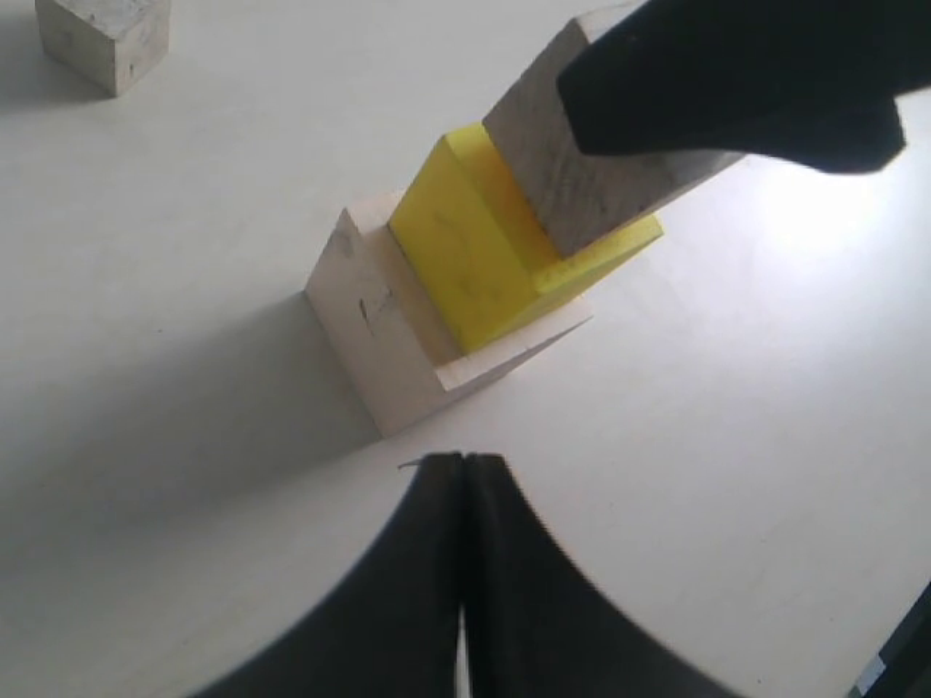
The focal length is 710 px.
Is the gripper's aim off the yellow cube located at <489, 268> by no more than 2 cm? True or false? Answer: true
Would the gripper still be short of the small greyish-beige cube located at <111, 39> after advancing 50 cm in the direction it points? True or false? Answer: false
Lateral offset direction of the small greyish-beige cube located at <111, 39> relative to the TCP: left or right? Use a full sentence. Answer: Measured against the claw, the small greyish-beige cube located at <111, 39> lies left.
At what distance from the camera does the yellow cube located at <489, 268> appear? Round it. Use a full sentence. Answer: By my estimate, the yellow cube located at <489, 268> is 23 cm from the camera.
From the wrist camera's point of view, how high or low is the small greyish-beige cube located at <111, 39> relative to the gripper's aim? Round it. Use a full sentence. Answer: In the eye-in-hand camera, the up/down gap between the gripper's aim and the small greyish-beige cube located at <111, 39> is 7 cm up.
